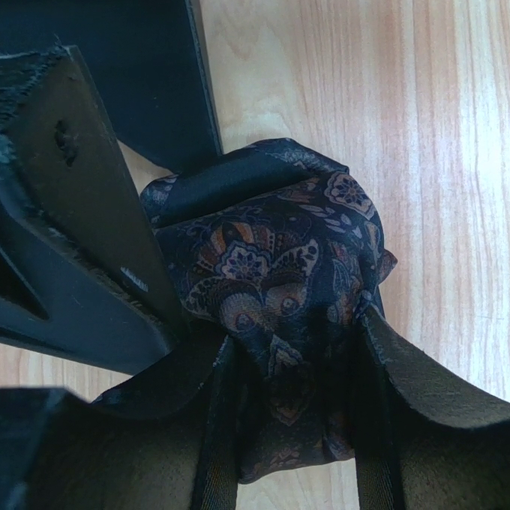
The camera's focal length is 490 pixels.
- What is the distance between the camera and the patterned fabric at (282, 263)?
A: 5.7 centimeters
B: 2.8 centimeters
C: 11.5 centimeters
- C
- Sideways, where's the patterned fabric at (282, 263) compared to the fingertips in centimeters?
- 0.4 centimeters to the left
